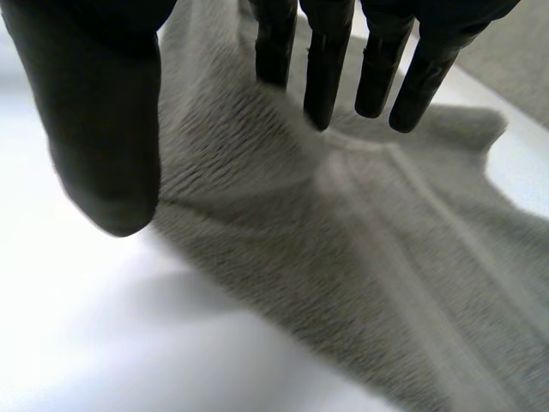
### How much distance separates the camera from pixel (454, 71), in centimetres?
It's roughly 67.6 centimetres from the lens.

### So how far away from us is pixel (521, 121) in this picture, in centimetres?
Pixel (521, 121) sits about 57.7 centimetres away.

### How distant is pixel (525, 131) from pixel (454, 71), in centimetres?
Just about 20.7 centimetres.

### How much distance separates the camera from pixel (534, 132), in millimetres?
553 millimetres.

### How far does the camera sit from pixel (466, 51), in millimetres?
693 millimetres or so.

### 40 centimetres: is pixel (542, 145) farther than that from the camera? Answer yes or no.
Yes

